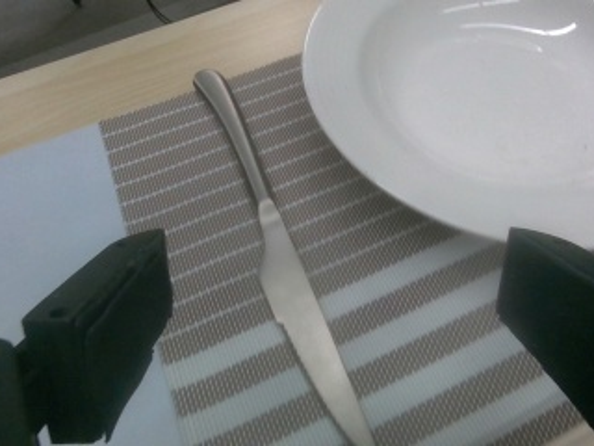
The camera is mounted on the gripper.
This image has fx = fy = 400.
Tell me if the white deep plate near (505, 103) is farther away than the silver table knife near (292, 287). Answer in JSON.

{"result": true}

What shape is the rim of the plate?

Round

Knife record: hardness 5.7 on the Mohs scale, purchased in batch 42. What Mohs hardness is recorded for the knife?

The knife's recorded hardness is 5.7 on the Mohs scale.

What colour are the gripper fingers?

Black

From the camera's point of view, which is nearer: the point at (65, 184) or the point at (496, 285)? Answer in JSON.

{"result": "point at (496, 285)"}

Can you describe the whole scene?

A metal table knife lies on a striped placemat next to a white plate. The placemat is on a table with a light wooden edge. Dark gripper fingers are visible at the left and right sides of the view.

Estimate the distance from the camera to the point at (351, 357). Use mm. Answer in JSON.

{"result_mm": 170}

